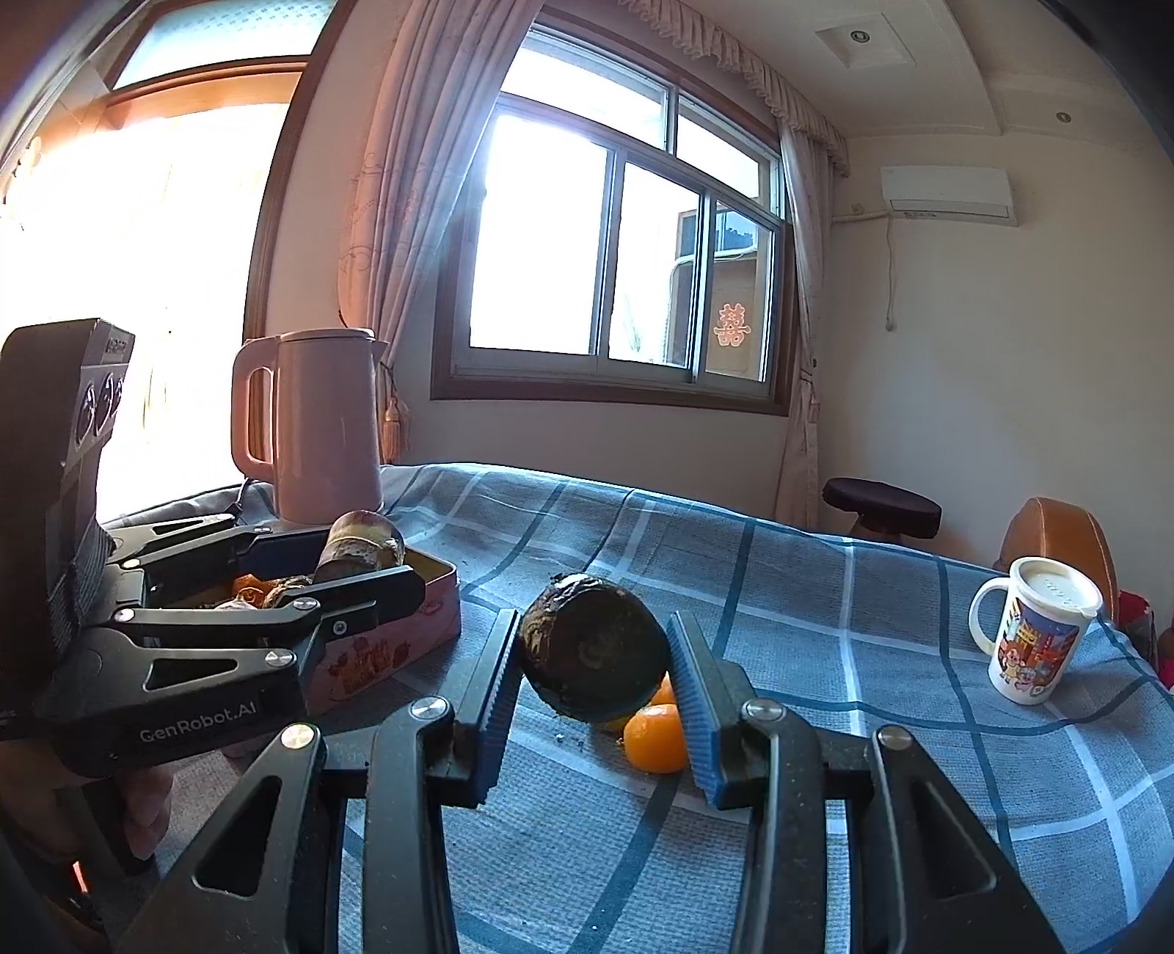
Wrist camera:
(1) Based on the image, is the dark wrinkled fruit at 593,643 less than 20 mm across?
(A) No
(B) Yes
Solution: (A) No
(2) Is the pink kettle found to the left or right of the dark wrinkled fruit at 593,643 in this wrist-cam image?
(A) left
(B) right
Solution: (A) left
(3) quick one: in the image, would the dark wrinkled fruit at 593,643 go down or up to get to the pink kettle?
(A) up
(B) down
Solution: (A) up
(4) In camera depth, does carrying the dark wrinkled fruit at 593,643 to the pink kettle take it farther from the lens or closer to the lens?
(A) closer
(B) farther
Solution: (B) farther
